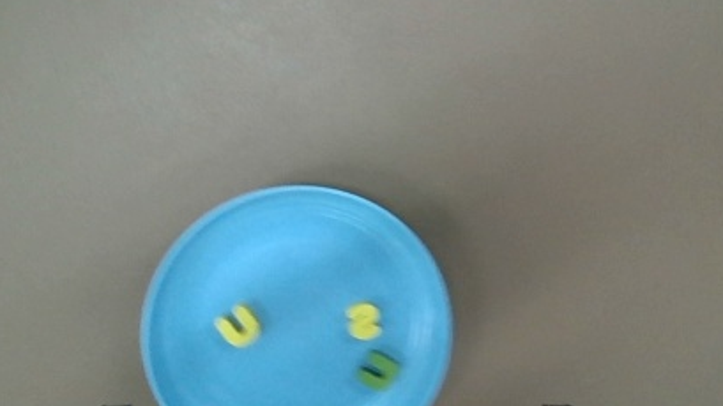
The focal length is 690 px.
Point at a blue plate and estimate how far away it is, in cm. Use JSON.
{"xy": [297, 387], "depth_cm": 46.5}
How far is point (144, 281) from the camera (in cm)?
45.3
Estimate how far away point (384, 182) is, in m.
0.47
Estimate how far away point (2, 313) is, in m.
0.44
